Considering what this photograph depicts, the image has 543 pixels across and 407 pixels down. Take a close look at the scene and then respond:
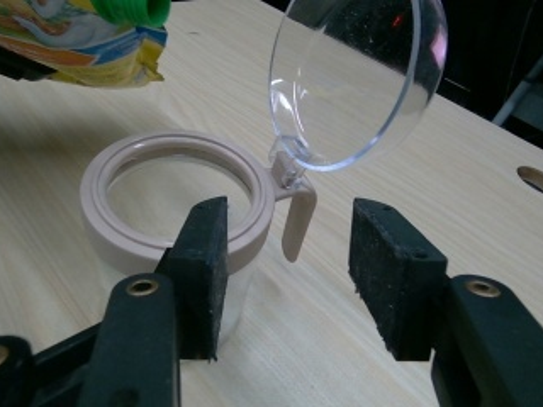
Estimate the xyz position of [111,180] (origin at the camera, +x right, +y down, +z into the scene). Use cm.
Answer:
(-6.8, -1.0, 15.3)

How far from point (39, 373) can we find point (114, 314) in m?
0.015

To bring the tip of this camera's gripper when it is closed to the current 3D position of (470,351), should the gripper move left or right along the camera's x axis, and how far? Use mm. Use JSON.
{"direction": "right", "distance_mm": 27}

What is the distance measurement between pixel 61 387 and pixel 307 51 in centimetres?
15.4

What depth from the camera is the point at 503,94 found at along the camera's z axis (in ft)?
5.498

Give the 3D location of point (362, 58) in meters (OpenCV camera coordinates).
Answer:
(0.037, -0.060, 0.153)

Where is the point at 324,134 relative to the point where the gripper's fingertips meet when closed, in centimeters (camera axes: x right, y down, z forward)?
(1.8, -3.6, 4.9)

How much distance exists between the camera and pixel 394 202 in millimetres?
329

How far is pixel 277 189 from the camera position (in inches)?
6.73

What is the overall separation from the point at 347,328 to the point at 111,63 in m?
0.205

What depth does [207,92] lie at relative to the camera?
1.286 feet

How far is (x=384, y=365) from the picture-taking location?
0.714 feet

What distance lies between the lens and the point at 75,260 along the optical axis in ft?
0.723

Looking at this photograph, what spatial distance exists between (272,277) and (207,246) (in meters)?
0.172

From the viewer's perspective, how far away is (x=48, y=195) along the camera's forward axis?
25.0cm

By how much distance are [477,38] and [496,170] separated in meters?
1.560

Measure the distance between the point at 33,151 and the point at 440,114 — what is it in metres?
0.457

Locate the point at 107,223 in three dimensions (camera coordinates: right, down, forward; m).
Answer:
(-0.060, 0.007, 0.132)

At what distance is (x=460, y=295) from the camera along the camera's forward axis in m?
0.067

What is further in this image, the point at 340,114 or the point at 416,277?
the point at 340,114

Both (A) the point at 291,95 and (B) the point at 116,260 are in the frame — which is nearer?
(B) the point at 116,260

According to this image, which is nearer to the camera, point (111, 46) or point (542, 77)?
point (111, 46)

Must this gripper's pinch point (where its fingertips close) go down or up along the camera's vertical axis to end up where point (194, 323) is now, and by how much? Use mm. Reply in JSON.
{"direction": "down", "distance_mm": 18}

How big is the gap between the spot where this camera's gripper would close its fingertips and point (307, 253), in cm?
15.7

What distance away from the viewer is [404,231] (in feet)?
0.278

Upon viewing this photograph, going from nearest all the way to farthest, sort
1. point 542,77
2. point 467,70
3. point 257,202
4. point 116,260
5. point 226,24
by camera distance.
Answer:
point 116,260 < point 257,202 < point 226,24 < point 542,77 < point 467,70

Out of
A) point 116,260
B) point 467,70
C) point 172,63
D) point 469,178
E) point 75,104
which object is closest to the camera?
point 116,260
